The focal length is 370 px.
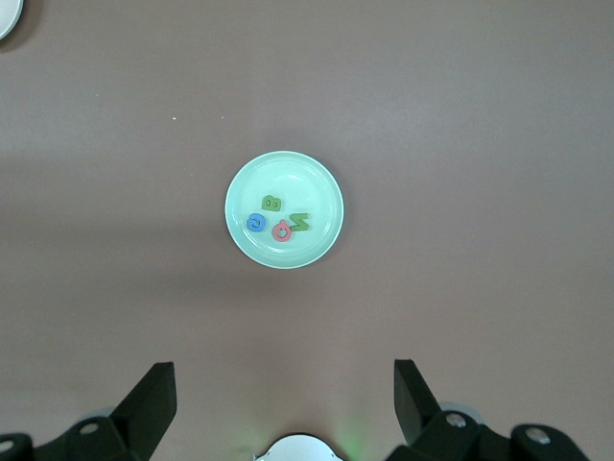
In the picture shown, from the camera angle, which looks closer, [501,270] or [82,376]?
[501,270]

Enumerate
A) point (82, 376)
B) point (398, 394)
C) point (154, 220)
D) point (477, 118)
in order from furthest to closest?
point (82, 376), point (154, 220), point (477, 118), point (398, 394)

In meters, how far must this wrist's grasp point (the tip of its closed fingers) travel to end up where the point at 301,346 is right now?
0.55

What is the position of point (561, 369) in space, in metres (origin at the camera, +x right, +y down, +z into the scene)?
(0.472, 0.256, 0.687)

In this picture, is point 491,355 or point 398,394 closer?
point 398,394

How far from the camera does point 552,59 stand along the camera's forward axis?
592 mm

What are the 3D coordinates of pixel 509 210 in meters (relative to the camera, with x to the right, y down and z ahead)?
(0.347, -0.037, 0.637)

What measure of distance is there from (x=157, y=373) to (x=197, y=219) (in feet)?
1.78

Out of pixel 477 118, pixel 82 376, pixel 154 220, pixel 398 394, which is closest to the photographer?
pixel 398 394

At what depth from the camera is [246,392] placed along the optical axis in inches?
27.96

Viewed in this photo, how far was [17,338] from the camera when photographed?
2.303ft

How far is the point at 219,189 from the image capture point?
0.64 m

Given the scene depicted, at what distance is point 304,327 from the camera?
0.68 m

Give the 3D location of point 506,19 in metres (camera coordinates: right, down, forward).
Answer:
(0.313, -0.337, 0.584)

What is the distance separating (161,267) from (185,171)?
18.0 centimetres

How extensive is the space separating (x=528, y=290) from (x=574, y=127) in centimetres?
28.7

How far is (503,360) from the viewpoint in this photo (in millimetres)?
686

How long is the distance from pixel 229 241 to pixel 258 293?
107mm

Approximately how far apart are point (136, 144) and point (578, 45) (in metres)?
0.74

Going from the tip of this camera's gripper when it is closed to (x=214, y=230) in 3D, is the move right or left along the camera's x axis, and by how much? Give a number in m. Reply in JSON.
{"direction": "left", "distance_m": 0.157}

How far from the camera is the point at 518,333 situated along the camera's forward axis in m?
0.68

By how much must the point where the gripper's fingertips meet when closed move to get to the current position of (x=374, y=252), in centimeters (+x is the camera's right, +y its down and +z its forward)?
(12.6, -2.4, 49.2)

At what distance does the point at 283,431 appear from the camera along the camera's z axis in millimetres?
723

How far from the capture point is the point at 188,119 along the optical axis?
0.62 m

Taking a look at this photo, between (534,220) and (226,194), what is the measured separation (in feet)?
1.74

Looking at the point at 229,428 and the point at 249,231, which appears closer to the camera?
the point at 249,231

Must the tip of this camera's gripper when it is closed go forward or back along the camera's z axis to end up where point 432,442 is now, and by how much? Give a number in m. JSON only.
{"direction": "back", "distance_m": 0.069}
